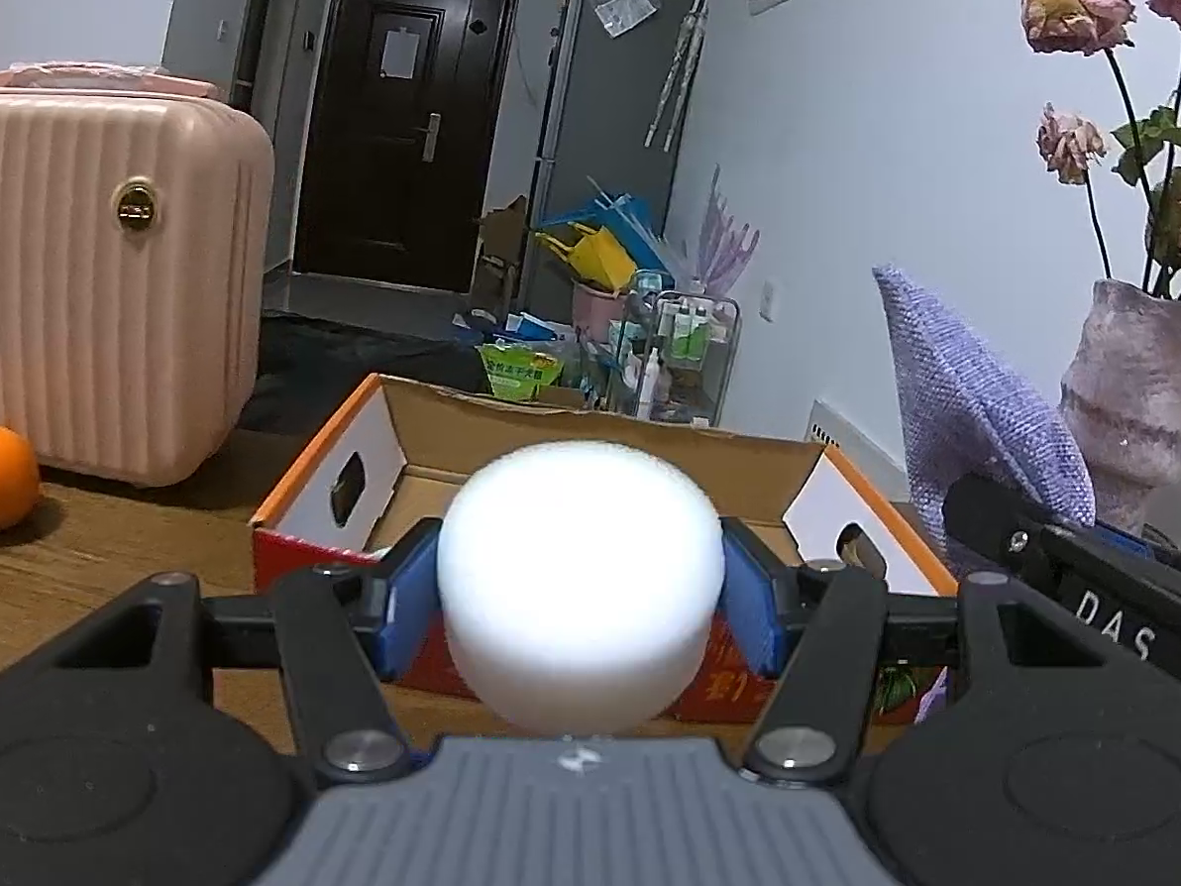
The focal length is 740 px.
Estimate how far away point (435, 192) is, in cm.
457.9
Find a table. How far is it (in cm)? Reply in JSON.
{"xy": [92, 584], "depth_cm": 30.3}
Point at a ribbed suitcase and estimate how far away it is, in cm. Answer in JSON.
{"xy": [53, 276], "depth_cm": 34.2}
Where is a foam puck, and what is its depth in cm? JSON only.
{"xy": [583, 584], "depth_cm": 11.8}
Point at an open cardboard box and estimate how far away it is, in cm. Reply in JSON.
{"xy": [835, 495], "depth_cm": 47.7}
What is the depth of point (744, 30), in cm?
228.8
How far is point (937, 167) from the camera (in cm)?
118.7
